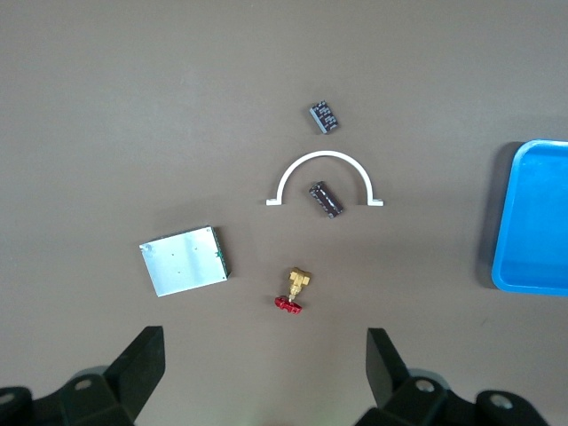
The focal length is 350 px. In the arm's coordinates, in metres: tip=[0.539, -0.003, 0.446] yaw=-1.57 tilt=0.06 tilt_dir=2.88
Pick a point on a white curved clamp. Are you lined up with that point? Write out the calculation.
White curved clamp: at (277, 201)
Spot straight below the gripper: (284, 215)
Error right in the image ≈ -0.012 m
Error up in the image ≈ 0.028 m
Image right, in the arm's axes = (cos(yaw), sin(yaw)) = (cos(-1.57), sin(-1.57)) = (0.001, -1.000)
Image up, in the arm's axes = (-sin(yaw), cos(yaw)) = (1.000, 0.001)
Move = error right * image right + error up * image up = -0.012 * (0.001, -1.000) + 0.028 * (1.000, 0.001) = (0.028, 0.012) m
New position = tip + move = (0.539, -0.003) + (0.028, 0.012) = (0.567, 0.009) m
Distance to move = sqrt(0.028^2 + 0.012^2) = 0.030 m
Lined up (within 0.02 m)? 0.030 >= 0.02, so no
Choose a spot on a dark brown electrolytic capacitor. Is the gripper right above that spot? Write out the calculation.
Dark brown electrolytic capacitor: at (320, 191)
Spot straight below the gripper: (284, 215)
Error right in the image ≈ 0.062 m
Error up in the image ≈ 0.044 m
Image right, in the arm's axes = (cos(yaw), sin(yaw)) = (cos(-1.57), sin(-1.57)) = (0.001, -1.000)
Image up, in the arm's axes = (-sin(yaw), cos(yaw)) = (1.000, 0.001)
Move = error right * image right + error up * image up = 0.062 * (0.001, -1.000) + 0.044 * (1.000, 0.001) = (0.044, -0.062) m
New position = tip + move = (0.539, -0.003) + (0.044, -0.062) = (0.583, -0.065) m
Distance to move = sqrt(0.044^2 + (-0.062)^2) = 0.076 m
Lined up (within 0.02 m)? 0.076 >= 0.02, so no
